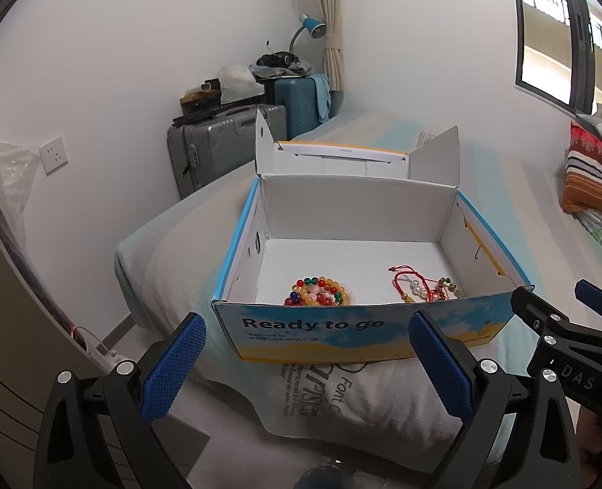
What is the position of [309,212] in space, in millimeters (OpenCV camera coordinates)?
(13, -52, 403)

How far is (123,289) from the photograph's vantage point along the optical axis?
0.533m

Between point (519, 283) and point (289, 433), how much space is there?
0.478 m

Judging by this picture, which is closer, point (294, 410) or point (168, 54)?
point (294, 410)

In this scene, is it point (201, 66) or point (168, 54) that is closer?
point (168, 54)

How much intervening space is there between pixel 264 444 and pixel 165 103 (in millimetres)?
1190

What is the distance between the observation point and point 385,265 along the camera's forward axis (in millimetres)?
389

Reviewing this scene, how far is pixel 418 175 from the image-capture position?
0.530m

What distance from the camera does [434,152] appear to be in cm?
44.9

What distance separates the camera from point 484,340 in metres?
0.256

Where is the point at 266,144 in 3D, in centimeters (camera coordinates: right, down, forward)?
(-6.8, -19.4, 46.0)

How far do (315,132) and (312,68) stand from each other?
514mm

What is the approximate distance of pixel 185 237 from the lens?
17.59 inches

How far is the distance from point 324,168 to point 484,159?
0.856m

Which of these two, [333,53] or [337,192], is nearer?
[337,192]

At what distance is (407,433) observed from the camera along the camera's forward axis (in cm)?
23.1

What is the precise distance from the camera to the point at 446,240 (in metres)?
0.403
